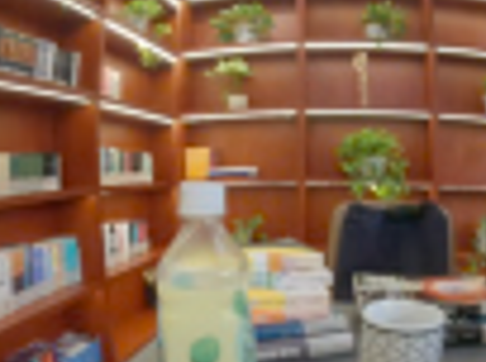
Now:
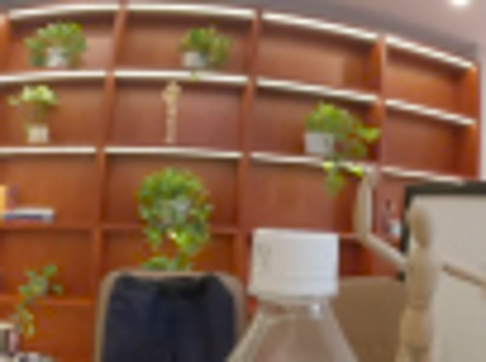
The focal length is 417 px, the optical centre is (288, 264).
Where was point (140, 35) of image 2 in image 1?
[321, 11]
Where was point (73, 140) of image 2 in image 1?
[273, 105]
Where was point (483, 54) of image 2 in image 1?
out of view
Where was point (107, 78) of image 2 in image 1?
[298, 50]
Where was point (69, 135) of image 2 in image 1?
[267, 102]
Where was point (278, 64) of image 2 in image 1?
[452, 32]
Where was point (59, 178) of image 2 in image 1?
[262, 140]
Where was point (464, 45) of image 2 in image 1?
out of view
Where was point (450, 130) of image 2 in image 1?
out of view
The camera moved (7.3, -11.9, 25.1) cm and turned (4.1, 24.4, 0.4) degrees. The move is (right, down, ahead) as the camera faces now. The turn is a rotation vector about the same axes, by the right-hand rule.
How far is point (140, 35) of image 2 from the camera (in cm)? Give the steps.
Same point in image 1: (321, 11)
Lens distortion: too large to triangulate
Estimated depth ≈ 213.5 cm
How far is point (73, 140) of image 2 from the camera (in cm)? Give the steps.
Same point in image 1: (273, 105)
Lens distortion: too large to triangulate
Estimated depth ≈ 211.7 cm
